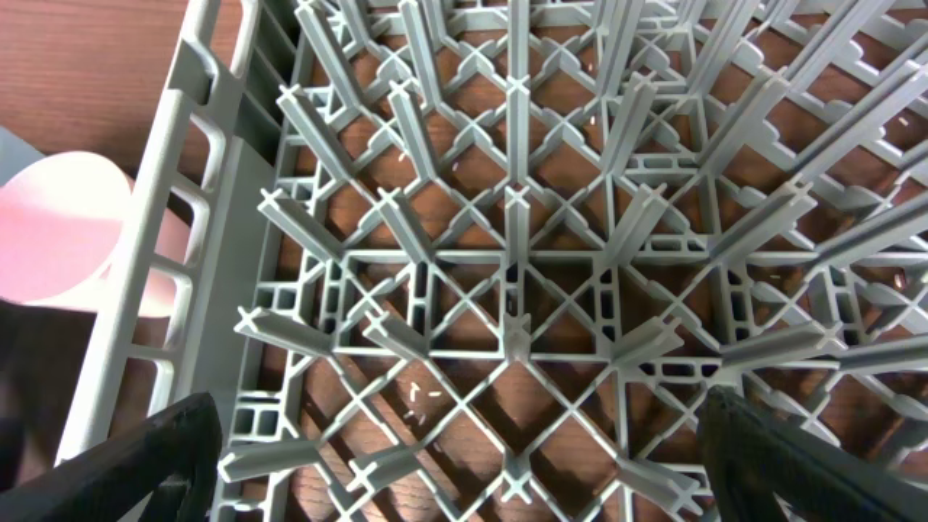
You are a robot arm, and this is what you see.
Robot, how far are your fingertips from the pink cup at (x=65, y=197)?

235 mm.

